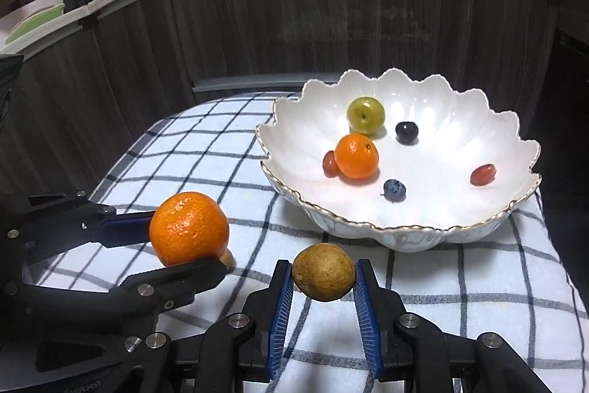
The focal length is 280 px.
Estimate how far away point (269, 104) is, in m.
0.443
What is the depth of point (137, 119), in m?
0.862
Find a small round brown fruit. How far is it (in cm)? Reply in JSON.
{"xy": [322, 270], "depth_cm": 10.6}
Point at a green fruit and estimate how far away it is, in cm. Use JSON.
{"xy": [365, 114], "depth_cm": 32.4}
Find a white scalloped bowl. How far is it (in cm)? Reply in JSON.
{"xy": [461, 136], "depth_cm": 31.6}
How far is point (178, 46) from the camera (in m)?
0.656
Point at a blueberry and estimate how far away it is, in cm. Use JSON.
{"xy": [395, 192], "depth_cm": 25.7}
